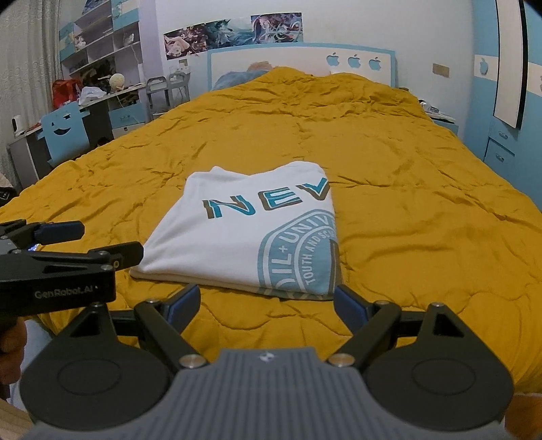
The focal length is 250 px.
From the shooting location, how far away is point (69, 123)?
132.0cm

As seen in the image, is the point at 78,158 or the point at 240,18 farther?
the point at 240,18

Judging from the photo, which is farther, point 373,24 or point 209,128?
point 373,24

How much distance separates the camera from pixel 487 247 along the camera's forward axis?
27.2 cm

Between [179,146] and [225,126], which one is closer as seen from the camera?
[179,146]

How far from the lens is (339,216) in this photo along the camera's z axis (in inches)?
14.37

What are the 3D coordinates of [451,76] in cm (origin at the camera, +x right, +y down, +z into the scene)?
(145.4, -122.6, 136.2)

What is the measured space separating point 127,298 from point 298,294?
7.40 inches

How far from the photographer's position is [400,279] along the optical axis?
245 mm

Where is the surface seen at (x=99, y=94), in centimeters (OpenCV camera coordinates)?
(-156.0, -121.9, 167.0)

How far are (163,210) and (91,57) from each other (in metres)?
2.626

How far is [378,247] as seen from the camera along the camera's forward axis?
29.4 centimetres

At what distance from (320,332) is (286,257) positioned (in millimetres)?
84

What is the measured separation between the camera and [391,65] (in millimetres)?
1461

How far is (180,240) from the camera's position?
0.283 m

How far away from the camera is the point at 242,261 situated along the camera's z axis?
0.256m

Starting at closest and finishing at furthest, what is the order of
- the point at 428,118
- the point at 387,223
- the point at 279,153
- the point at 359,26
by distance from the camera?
the point at 387,223 < the point at 279,153 < the point at 428,118 < the point at 359,26

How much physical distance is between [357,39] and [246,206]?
1.896m

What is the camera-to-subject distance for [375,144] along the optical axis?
65.0 centimetres

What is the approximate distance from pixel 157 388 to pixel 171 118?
1205 mm

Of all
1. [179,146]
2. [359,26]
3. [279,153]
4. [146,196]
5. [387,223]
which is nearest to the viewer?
[387,223]

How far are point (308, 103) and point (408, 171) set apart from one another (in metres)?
0.917

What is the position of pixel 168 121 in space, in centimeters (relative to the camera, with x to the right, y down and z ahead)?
(-45.8, -48.3, 100.4)
